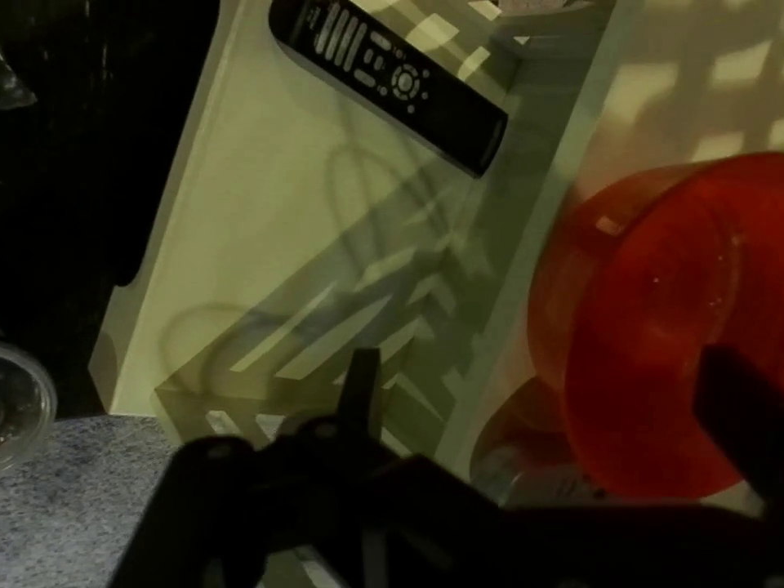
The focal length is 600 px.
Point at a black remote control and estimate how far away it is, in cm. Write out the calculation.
Position in the image: (393, 85)
Edges: (369, 102), (408, 43)
Span in pixels = sqrt((408 - 369)^2 + (102 - 43)^2) = 71 px
Actual span: about 5.5 cm
Depth = focal length * actual span / span in pixels = 600 * 5.5 / 71 = 46.5 cm
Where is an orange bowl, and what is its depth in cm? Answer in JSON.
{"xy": [688, 302], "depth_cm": 24.2}
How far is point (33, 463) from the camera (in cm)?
92.4
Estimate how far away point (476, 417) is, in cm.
22.3
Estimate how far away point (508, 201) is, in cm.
55.1
